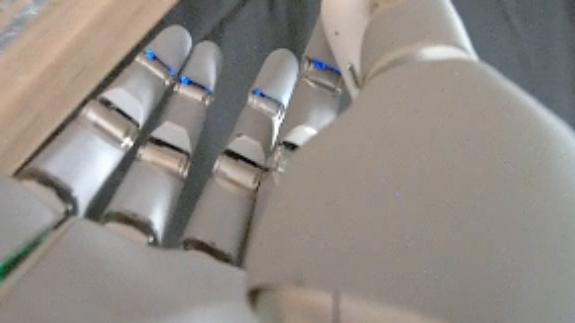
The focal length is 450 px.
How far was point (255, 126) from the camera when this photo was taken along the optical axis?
13.9cm

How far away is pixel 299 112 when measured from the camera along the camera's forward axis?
0.138m

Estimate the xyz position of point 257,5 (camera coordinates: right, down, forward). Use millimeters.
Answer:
(-38, -170, 521)

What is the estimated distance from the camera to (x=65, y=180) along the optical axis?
9.6 cm

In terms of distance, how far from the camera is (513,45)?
609 millimetres

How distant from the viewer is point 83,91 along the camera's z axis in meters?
0.465

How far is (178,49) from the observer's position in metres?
0.151

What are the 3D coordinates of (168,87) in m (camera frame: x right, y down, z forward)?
(-0.040, -0.022, 0.143)

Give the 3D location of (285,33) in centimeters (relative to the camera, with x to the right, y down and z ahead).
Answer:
(-0.5, -14.1, 53.3)

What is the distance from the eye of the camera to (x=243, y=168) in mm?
128

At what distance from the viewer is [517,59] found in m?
0.613

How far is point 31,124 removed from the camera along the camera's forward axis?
1.330 feet
